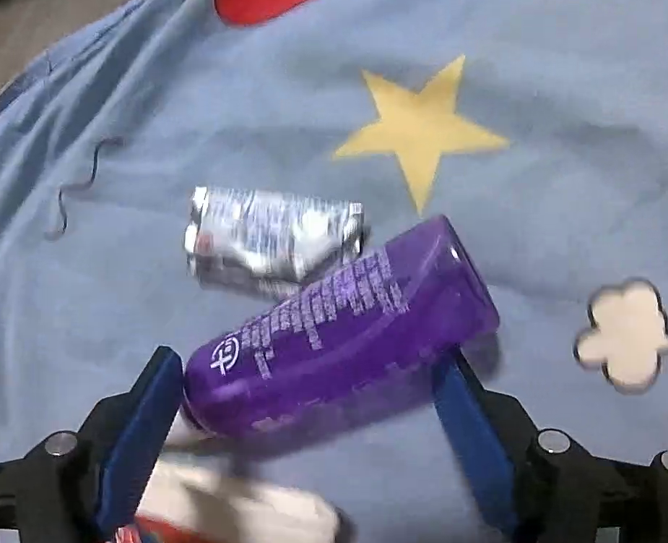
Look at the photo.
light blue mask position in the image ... no light blue mask visible
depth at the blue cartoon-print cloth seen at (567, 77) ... 118 millimeters
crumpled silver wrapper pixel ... (269, 239)
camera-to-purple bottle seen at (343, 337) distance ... 105 millimeters
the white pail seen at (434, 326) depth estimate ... not visible
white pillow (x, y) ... no white pillow visible
